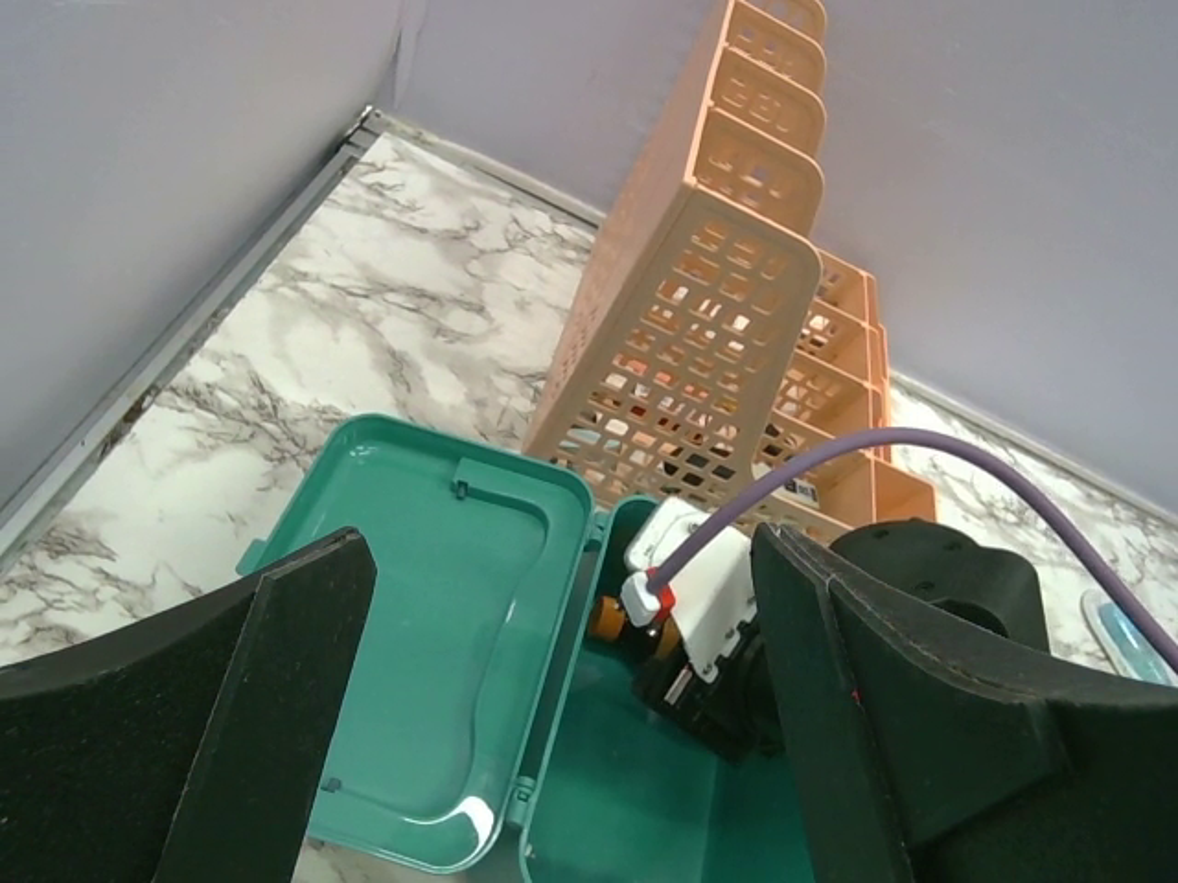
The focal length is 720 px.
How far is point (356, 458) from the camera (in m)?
0.424
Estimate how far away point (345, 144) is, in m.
0.683
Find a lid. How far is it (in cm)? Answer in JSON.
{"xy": [475, 528], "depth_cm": 41.2}
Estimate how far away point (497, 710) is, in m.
0.341
